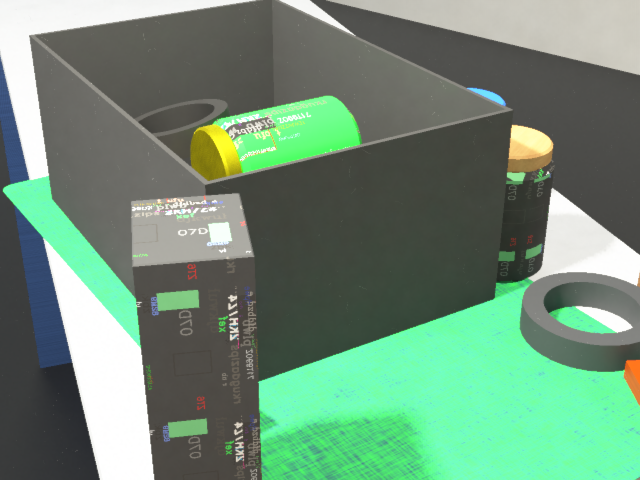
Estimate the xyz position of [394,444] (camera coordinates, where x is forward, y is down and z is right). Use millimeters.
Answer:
(682, 139, 51)

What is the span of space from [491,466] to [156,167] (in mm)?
312

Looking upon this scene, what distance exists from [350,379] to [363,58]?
0.324 metres

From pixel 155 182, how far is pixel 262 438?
0.656 ft

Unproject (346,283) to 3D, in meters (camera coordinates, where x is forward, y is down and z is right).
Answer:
(0.750, 0.033, 0.020)

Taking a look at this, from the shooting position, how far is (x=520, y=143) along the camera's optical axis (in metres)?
0.835

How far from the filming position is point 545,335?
0.766 meters

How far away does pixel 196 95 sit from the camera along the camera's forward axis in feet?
3.437

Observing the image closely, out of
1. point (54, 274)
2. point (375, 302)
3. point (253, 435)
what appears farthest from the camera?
point (54, 274)

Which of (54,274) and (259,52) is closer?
(54,274)

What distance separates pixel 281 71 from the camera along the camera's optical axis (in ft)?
3.507

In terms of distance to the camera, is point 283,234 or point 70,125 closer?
point 283,234

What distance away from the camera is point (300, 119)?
32.69 inches

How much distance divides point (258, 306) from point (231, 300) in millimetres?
203

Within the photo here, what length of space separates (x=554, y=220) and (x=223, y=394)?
0.529 m

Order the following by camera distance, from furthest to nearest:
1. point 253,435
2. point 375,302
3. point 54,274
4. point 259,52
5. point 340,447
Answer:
point 259,52 > point 54,274 > point 375,302 > point 340,447 > point 253,435

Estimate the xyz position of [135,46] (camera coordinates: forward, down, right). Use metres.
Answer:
(0.989, -0.191, -0.182)

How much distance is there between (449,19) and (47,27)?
3054 millimetres

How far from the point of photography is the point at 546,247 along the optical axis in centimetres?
92.8

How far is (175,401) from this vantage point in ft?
1.758

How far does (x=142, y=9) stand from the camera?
1631 mm

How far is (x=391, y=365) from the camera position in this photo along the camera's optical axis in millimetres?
763
